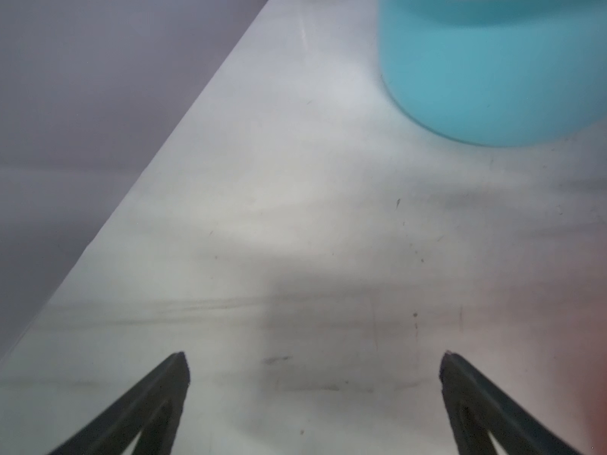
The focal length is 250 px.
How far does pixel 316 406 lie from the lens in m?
0.130

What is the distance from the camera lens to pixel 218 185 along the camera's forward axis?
0.651 feet

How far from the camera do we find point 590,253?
131 millimetres

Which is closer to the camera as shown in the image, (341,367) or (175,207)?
(341,367)

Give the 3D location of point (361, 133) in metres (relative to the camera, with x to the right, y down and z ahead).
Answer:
(0.045, -0.067, 0.192)

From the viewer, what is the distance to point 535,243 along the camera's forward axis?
0.455 ft

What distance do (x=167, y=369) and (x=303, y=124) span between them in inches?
6.93

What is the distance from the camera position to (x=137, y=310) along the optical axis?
0.170 metres

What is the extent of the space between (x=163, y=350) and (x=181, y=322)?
0.016m

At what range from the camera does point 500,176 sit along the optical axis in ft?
0.517

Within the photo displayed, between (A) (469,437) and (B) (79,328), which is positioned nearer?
(A) (469,437)

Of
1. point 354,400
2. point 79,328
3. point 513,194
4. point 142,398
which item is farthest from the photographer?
point 79,328

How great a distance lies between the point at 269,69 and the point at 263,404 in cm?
25.2

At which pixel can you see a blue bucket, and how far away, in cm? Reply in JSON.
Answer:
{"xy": [512, 78], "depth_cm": 11.3}

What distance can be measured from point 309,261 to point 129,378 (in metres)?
0.120

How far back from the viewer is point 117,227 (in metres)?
0.202

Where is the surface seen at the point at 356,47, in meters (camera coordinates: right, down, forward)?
(0.050, -0.156, 0.232)

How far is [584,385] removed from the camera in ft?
0.365
